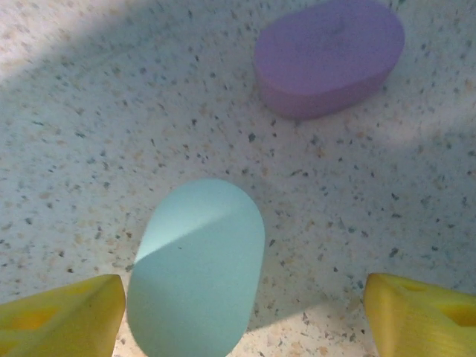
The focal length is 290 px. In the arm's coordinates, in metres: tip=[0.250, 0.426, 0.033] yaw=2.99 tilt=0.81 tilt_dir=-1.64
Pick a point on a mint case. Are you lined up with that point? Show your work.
Mint case: pixel (197, 268)
Spot straight below the gripper: (243, 289)
Error right in the picture ≈ -0.013 m
Error up in the picture ≈ 0.006 m
Picture right, in the arm's axes = (cos(yaw), sin(yaw)) = (cos(2.99), sin(2.99)) = (-0.989, 0.151)
Picture up, in the arm's axes = (-sin(yaw), cos(yaw)) = (-0.151, -0.989)
Move = error right × picture right + error up × picture up = -0.013 × (-0.989, 0.151) + 0.006 × (-0.151, -0.989) = (0.012, -0.008) m
Goal = tip + move = (0.250, 0.426) + (0.012, -0.008) = (0.262, 0.418) m
Distance to move = √(0.012² + (-0.008)²) = 0.014 m
Lined up (within 0.02 m)? 0.014 < 0.02, so yes
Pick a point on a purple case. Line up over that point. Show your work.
Purple case: pixel (329, 56)
Spot straight below the gripper: (243, 289)
Error right in the picture ≈ 0.034 m
Error up in the picture ≈ 0.082 m
Picture right, in the arm's axes = (cos(yaw), sin(yaw)) = (cos(2.99), sin(2.99)) = (-0.989, 0.151)
Picture up, in the arm's axes = (-sin(yaw), cos(yaw)) = (-0.151, -0.989)
Move = error right × picture right + error up × picture up = 0.034 × (-0.989, 0.151) + 0.082 × (-0.151, -0.989) = (-0.046, -0.076) m
Goal = tip + move = (0.250, 0.426) + (-0.046, -0.076) = (0.204, 0.350) m
Distance to move = √((-0.046)² + (-0.076)²) = 0.089 m
Lined up before the move (within 0.02 m)? 0.089 ≥ 0.02, so no
